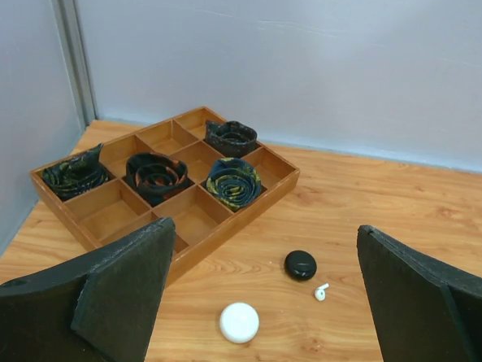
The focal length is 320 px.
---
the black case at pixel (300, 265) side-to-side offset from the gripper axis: right: 50 millimetres
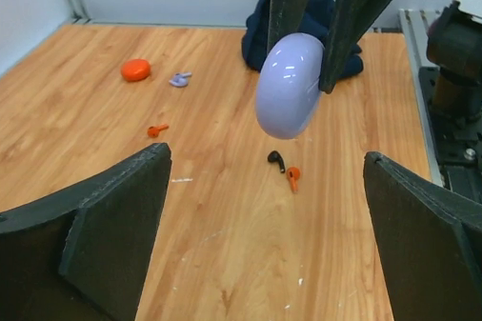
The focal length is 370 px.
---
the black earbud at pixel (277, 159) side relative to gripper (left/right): right
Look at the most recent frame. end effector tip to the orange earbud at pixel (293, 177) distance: 299 millimetres
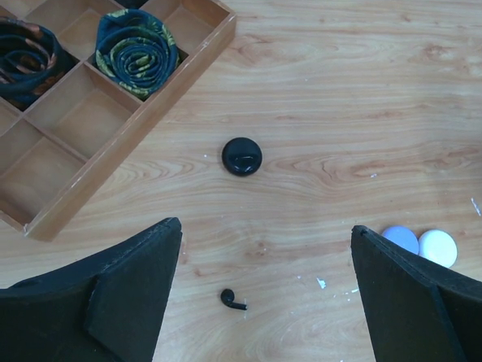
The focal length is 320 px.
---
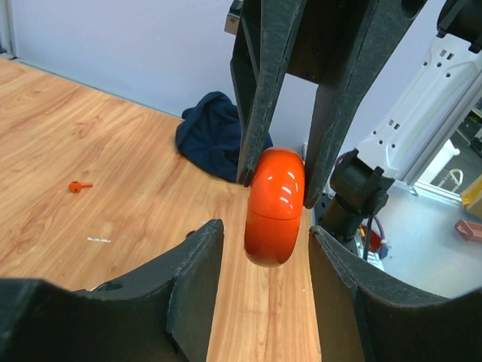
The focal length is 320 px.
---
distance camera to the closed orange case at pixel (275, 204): 108 millimetres
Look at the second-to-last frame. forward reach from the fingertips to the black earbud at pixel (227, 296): 50 millimetres
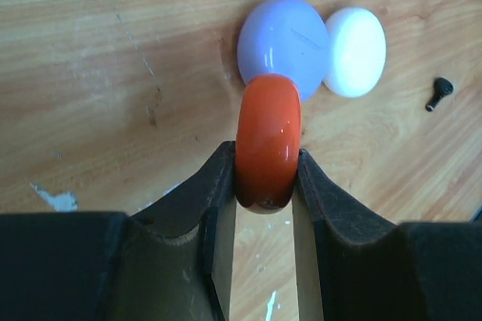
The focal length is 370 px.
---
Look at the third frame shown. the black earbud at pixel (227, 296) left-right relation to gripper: left
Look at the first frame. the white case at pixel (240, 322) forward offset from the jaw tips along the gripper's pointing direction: 42 millimetres
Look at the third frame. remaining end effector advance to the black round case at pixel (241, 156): 192 millimetres
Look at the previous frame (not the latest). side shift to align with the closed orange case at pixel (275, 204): right: 4 millimetres
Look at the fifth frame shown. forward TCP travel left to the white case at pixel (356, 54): 67 millimetres
